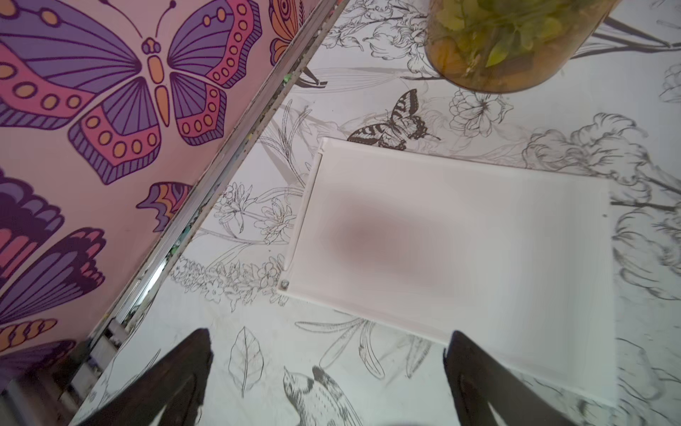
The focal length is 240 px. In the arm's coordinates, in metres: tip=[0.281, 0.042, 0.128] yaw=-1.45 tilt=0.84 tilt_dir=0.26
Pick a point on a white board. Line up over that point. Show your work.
White board: at (460, 239)
Going straight down, the gripper lands at: (351, 321)
Offset right in the image ≈ 0.099 m
Offset up in the image ≈ 0.063 m
Image right, in the arm's axes = (cos(yaw), sin(yaw)) = (cos(-1.45), sin(-1.45)) = (0.121, -0.993)
Image up, in the arm's axes = (-sin(yaw), cos(yaw)) = (0.993, 0.121)
Move = offset right * image right + offset up * image up = 0.099 * (0.121, -0.993) + 0.063 * (0.993, 0.121) = (0.075, -0.091) m
Target = tip + move = (0.281, 0.042) + (0.075, -0.091) = (0.356, -0.049) m
Length of the move = sqrt(0.075^2 + (-0.091)^2) = 0.118 m
Lined up before the move (within 0.02 m)? 0.118 >= 0.02, so no
